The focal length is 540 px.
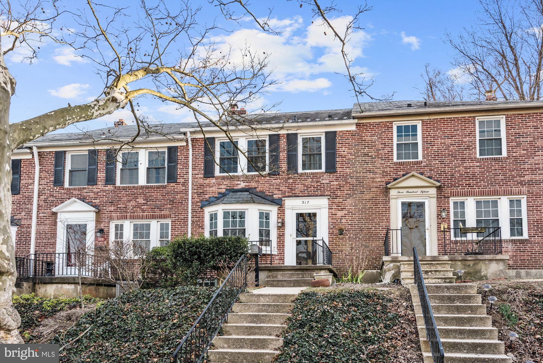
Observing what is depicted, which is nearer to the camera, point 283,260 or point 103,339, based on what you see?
point 103,339

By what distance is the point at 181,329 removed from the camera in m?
10.2

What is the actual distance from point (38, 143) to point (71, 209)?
8.74ft

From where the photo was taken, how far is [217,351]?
932 cm

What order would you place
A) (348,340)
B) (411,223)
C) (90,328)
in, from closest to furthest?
(348,340) < (90,328) < (411,223)

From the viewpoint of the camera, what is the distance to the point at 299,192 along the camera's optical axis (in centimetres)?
1752

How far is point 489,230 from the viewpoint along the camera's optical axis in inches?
640

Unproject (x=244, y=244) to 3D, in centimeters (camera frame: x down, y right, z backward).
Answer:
(174, -74, -1491)

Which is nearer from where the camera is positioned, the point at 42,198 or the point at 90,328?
the point at 90,328

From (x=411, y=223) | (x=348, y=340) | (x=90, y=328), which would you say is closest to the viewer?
(x=348, y=340)

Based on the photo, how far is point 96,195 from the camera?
18953 mm

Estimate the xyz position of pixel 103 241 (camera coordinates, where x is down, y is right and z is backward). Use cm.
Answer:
(198, -554, -1773)

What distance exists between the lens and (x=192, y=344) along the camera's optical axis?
31.1 feet

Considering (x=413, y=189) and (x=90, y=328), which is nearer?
(x=90, y=328)

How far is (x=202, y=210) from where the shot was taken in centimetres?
1803

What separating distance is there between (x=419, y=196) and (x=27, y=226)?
44.0ft

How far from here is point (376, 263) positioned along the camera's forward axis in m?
16.7

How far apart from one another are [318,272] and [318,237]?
2.14 m

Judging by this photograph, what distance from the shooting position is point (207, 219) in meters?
17.8

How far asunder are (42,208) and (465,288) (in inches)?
575

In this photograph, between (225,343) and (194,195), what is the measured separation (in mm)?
9086

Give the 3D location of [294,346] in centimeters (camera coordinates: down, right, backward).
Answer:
(284, 40, -931)

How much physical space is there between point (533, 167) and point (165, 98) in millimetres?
11515
